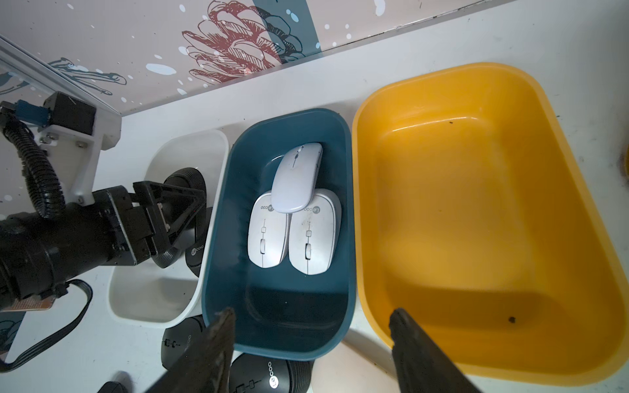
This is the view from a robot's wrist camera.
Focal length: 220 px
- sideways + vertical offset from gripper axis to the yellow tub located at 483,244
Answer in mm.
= right: 168, down: 51
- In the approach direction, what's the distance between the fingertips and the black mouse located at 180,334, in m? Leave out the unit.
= 0.106
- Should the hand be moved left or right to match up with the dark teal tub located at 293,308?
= left
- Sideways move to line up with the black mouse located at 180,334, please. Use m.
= left: 0.165
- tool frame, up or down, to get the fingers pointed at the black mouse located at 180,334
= down
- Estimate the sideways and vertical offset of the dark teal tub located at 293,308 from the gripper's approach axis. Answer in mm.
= left: 24, down: 140
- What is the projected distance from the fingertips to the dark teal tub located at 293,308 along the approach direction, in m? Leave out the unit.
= 0.113
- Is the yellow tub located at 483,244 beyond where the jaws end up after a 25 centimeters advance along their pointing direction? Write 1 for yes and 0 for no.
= 0
